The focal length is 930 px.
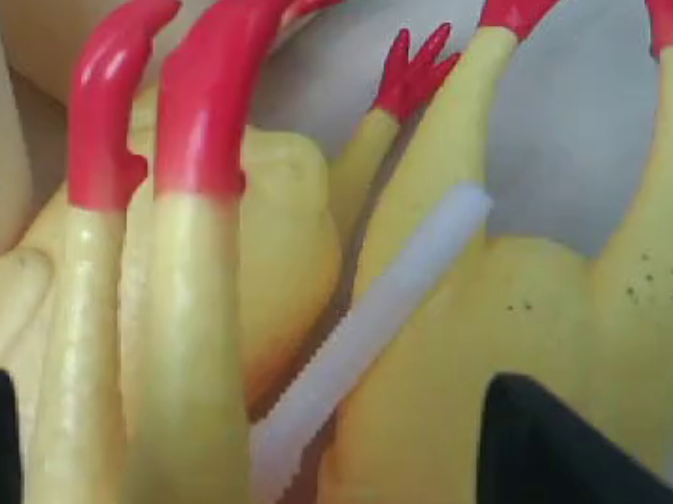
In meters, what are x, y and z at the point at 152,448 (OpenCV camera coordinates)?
(-0.025, 0.027, 0.128)

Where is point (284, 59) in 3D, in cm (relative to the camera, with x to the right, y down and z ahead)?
(-2.1, -7.9, 37.6)

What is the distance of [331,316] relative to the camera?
0.874 ft

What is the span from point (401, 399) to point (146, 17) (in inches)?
4.48

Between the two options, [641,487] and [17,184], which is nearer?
[641,487]

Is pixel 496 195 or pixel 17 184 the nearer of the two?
pixel 17 184

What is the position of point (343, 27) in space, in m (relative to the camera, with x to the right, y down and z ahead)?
(0.003, -0.095, 0.389)

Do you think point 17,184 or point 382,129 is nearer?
point 17,184

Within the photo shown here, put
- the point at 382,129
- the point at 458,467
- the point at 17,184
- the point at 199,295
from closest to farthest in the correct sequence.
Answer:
the point at 199,295 < the point at 458,467 < the point at 17,184 < the point at 382,129

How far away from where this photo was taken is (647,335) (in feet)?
0.769

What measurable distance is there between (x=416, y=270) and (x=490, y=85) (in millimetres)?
67

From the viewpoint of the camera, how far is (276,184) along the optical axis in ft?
0.787

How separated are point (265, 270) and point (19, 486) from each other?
0.416 feet

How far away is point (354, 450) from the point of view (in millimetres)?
231

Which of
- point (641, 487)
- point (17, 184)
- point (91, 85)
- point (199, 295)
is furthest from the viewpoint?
point (17, 184)

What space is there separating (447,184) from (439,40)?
0.130 metres

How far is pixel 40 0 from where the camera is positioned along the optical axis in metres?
0.287

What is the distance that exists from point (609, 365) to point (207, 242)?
13.2 cm

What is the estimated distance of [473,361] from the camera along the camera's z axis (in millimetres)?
232

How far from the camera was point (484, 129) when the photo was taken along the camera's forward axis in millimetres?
263

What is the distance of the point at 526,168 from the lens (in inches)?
14.17

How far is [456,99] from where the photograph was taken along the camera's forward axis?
26.5 cm

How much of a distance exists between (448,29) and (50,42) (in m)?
0.148
